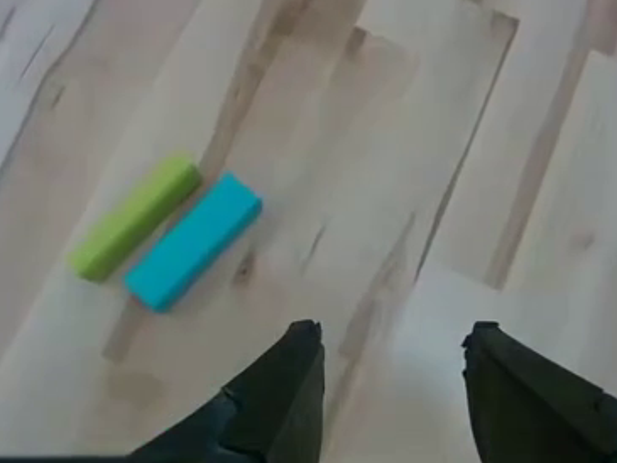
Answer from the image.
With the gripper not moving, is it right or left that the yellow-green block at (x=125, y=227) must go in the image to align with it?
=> Right.
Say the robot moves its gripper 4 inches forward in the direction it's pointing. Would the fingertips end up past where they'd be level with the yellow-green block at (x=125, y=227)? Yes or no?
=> No.
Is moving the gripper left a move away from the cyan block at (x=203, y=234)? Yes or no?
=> No.
